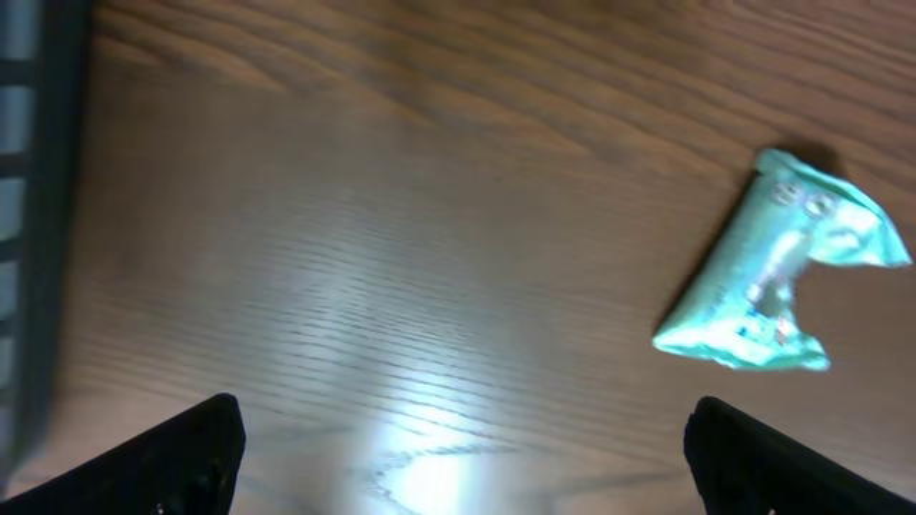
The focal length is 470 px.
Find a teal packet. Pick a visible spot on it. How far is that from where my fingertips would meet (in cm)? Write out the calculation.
Where the fingertips would meet: at (457, 423), depth: about 9.5 cm
Teal packet: at (780, 265), depth: about 23.4 cm
Ahead = object depth - fingertip depth = 23.4 - 9.5 = 13.9 cm
Right of the fingertips: about 16.3 cm
Down from the fingertips: about -3.0 cm
Straight-line distance = sqrt(ahead^2 + right^2 + down^2) = sqrt(13.9^2 + 16.3^2 + (-3.0)^2) = 21.6 cm
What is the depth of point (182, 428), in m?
0.08
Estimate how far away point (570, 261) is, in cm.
26.4
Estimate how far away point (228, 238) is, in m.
0.25
